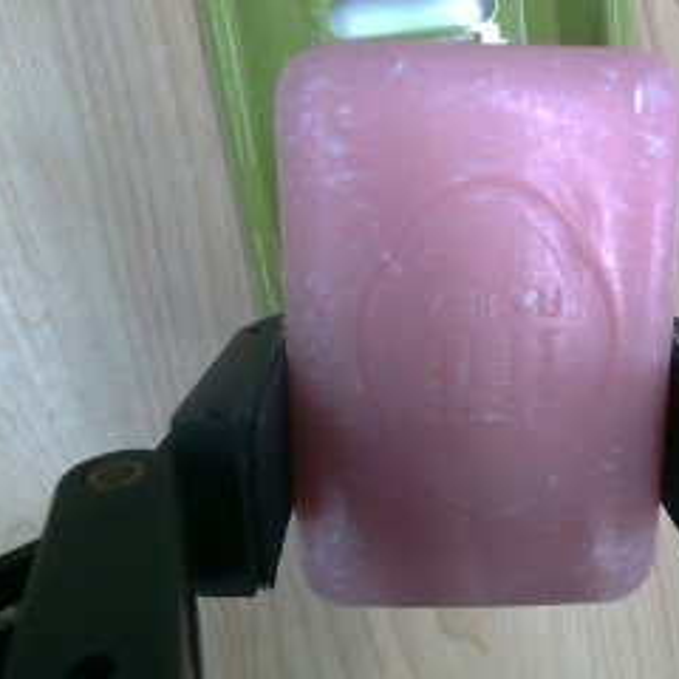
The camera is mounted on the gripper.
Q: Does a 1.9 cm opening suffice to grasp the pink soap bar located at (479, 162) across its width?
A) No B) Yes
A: A) No
